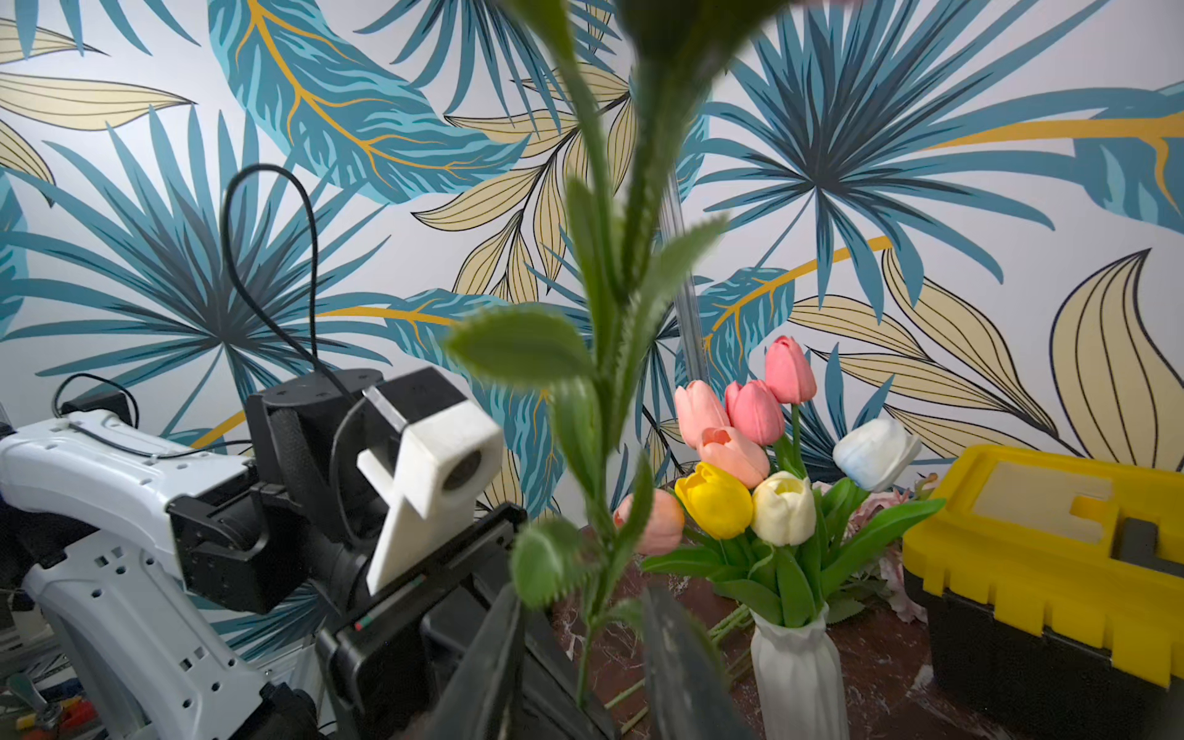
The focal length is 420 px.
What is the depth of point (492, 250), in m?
0.714
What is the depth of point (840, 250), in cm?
57.7
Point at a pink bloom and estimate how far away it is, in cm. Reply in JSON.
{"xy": [754, 409], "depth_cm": 28.3}
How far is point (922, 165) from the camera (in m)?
0.468
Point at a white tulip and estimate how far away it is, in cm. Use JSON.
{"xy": [877, 451], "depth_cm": 24.6}
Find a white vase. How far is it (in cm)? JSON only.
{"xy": [795, 656], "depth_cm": 29.0}
